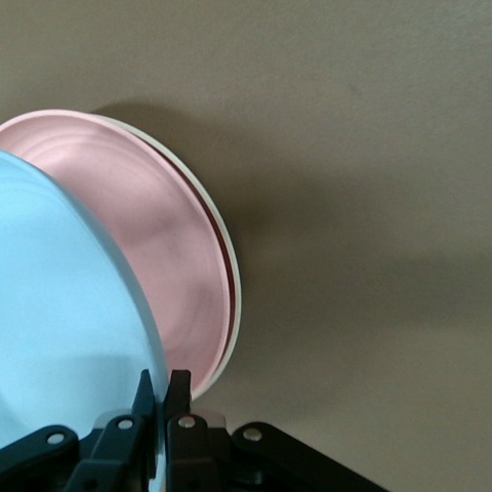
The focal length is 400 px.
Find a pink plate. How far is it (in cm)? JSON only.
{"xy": [165, 224], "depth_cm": 22.3}
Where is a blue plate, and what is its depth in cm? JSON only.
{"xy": [27, 330], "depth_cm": 21.2}
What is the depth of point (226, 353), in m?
0.226
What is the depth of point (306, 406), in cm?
24.3
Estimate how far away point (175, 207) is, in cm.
21.7
